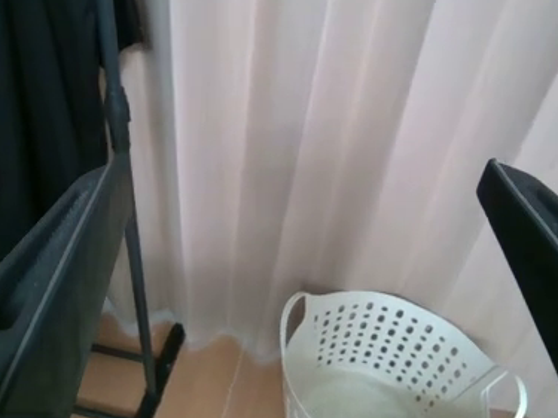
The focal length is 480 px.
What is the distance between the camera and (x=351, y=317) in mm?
1148

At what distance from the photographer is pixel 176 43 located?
721mm

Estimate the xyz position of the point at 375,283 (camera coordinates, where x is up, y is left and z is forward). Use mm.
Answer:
(-158, -205, 1031)

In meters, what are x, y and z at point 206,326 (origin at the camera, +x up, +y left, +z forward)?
(-0.312, 0.195, 1.276)

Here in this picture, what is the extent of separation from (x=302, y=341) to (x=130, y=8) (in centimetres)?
73.5

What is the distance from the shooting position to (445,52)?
1.991 ft

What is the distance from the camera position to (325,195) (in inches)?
34.90

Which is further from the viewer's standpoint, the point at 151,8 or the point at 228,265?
the point at 228,265

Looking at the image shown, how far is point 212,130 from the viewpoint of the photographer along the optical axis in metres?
0.843

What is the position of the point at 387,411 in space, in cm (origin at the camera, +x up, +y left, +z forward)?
(-50.4, -27.0, 120.5)

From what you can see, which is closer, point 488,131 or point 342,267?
point 488,131

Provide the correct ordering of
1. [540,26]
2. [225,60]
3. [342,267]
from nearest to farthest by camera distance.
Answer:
[540,26] < [225,60] < [342,267]

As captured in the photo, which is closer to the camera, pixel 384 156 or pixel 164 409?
pixel 384 156

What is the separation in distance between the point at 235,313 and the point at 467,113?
0.800m

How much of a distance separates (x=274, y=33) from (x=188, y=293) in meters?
0.692

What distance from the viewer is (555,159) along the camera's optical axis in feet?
2.232

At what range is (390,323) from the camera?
3.830 ft

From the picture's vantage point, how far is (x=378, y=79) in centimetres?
68.4

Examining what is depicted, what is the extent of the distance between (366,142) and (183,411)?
0.797 m

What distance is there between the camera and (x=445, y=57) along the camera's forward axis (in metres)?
0.610

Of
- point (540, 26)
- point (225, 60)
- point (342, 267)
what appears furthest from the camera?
point (342, 267)

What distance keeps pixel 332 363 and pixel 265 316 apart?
0.209m

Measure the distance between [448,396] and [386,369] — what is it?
174mm
